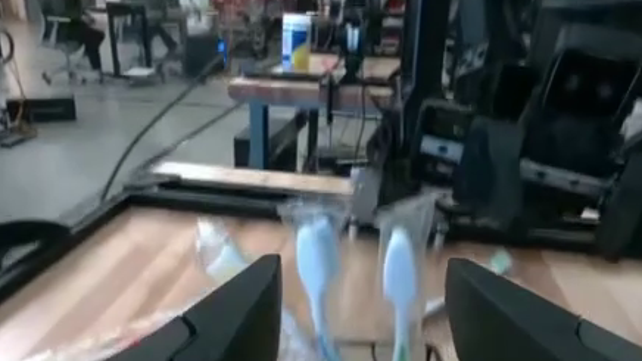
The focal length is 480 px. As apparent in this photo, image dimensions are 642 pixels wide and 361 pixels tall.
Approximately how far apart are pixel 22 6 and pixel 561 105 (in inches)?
216.27

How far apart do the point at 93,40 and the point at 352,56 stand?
158.52 inches

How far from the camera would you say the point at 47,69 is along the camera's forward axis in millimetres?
4733

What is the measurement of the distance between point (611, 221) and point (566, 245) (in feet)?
1.209

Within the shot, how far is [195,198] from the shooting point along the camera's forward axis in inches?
26.02

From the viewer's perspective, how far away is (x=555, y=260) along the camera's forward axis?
56.2cm

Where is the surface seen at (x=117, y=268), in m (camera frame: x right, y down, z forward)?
(-0.219, 0.095, 0.507)

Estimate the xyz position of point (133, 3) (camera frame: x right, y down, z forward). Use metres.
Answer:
(-1.890, -1.776, 4.875)

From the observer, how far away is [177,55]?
5.035 m

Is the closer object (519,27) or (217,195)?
(519,27)

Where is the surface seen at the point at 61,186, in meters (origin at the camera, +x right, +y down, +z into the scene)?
(-1.594, 0.038, 2.916)

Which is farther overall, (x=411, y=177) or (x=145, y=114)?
(x=145, y=114)

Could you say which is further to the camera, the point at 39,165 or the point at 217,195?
the point at 39,165

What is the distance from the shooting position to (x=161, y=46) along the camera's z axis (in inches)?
196.81

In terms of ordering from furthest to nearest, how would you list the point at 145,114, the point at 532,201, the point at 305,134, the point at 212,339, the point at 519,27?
the point at 145,114
the point at 305,134
the point at 519,27
the point at 532,201
the point at 212,339

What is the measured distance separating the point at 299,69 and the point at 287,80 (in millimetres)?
174

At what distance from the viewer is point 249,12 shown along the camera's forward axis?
492.0 cm

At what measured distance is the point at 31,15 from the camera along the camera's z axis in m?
4.651

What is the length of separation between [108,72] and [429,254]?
5.242 m

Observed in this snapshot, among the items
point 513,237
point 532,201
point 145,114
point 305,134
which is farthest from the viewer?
point 145,114

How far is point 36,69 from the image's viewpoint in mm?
4554

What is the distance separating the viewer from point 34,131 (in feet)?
12.988
